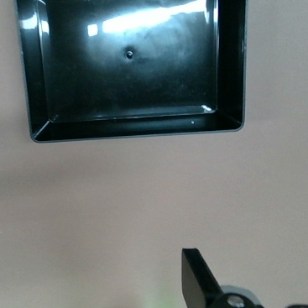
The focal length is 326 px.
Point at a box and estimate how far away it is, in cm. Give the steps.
Pixel: (31, 70)
Edges: (22, 57), (245, 43)
Apparent size = √((245 - 22)² + (57 - 43)²) = 223 px
Real size ≈ 33.0 cm
Distance = focal length · real size / apparent size = 326 · 33.0 / 223 = 48.2 cm
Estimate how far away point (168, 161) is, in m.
0.60
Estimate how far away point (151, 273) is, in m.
0.65
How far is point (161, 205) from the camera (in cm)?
61.6
